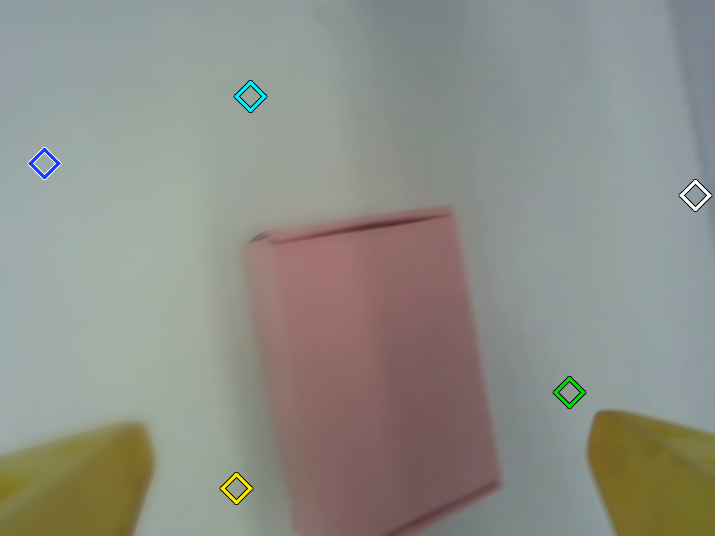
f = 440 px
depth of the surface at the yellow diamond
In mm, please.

approx. 211 millimetres

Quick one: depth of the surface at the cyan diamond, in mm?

approx. 229 millimetres

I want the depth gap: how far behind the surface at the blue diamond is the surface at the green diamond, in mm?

approx. 127 millimetres

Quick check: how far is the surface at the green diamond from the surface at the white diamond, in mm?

approx. 243 millimetres

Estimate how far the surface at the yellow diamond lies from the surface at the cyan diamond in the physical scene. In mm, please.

approx. 199 millimetres

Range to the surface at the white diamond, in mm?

approx. 403 millimetres

